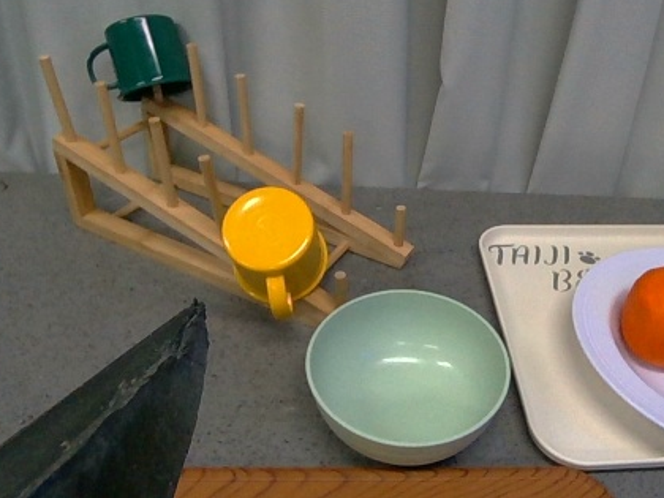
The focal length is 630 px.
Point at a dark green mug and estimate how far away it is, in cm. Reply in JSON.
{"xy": [146, 54], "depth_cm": 60.7}
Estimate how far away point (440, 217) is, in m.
0.68
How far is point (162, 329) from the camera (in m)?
0.09
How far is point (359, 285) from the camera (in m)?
0.57
